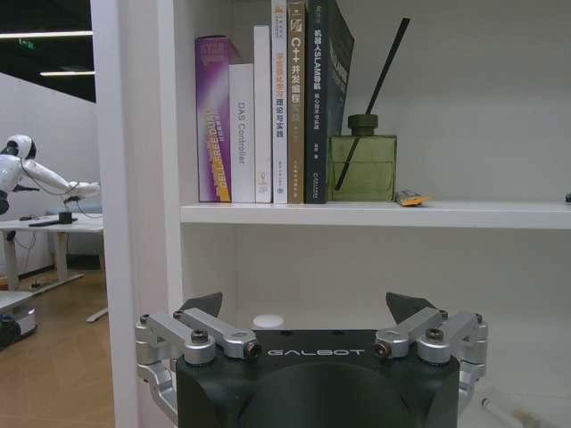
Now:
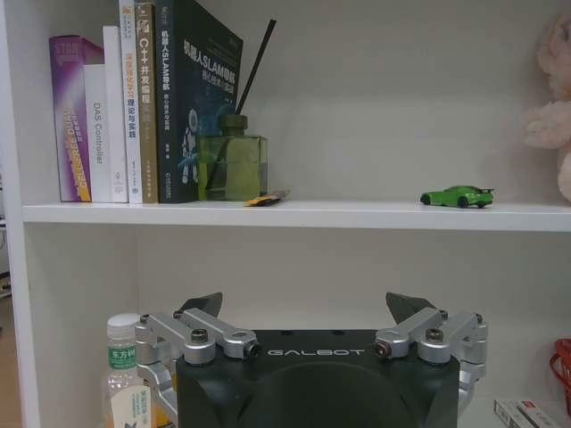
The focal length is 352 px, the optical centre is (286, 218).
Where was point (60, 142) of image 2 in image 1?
[201, 142]
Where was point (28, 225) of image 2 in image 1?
[183, 225]
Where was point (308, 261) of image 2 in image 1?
[412, 261]
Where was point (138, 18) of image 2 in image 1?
[291, 17]
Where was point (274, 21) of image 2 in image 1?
[407, 20]
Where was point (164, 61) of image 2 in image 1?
[316, 60]
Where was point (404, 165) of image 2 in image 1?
[515, 164]
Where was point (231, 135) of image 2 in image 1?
[360, 135]
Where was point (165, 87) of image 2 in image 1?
[316, 87]
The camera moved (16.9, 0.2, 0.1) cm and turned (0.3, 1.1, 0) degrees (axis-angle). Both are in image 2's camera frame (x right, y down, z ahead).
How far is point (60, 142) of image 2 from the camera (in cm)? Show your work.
In image 1: (201, 142)
Lens distortion: small
Corrected for the turn = (201, 142) rotated by (-0.3, -1.1, 0) degrees = (194, 144)
Disparity in x = 194 - 60 = 134 px
Pixels from centre = 194 - 286 = -92 px
Depth = (focal length * move right - pixels from centre * move ahead) / disparity = (352 * 16.9 - (-92) * 0.1) / 134 = (5948.8 - (-9.2)) / 134 = 5958 / 134 = 44.5 cm
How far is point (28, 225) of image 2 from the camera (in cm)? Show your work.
In image 1: (183, 225)
Lens distortion: small
Corrected for the turn = (183, 225) rotated by (-0.3, -1.1, 0) degrees = (176, 227)
Disparity in x = 176 - 28 = 148 px
Pixels from centre = 176 - 286 = -110 px
Depth = (focal length * move right - pixels from centre * move ahead) / disparity = (352 * 16.9 - (-110) * 0.1) / 148 = (5948.8 - (-11)) / 148 = 5959.8 / 148 = 40.3 cm
